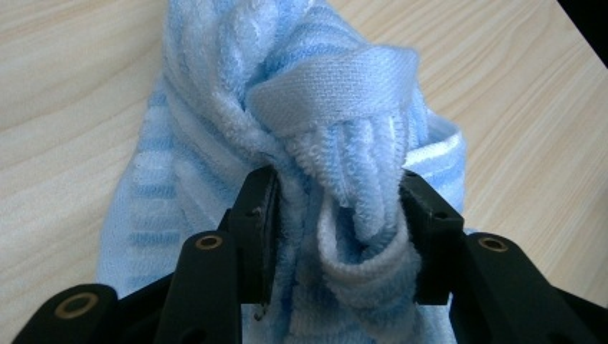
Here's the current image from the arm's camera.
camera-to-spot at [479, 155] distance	203 mm
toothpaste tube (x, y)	Not in the image
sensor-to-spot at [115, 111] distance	140 mm
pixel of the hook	Can't see any hook
